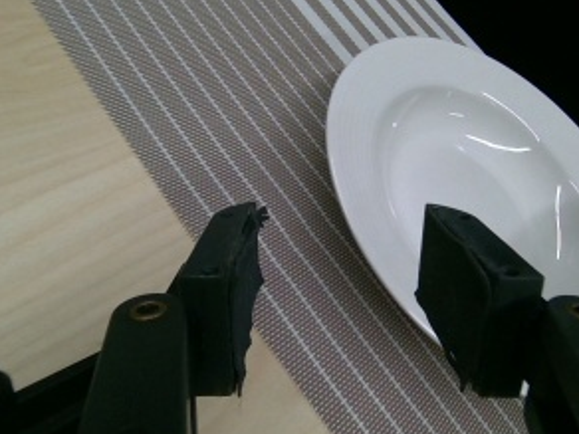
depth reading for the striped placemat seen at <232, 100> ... 23.1 centimeters
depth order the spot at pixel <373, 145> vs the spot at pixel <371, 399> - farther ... the spot at pixel <373, 145>
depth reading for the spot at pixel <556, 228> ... 26.2 centimeters
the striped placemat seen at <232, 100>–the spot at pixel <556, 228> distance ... 21.1 centimeters
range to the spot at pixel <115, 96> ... 20.7 centimeters
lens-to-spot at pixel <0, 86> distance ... 18.9 centimeters
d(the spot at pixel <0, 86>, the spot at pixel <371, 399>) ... 20.9 centimeters
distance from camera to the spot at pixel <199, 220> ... 19.2 centimeters
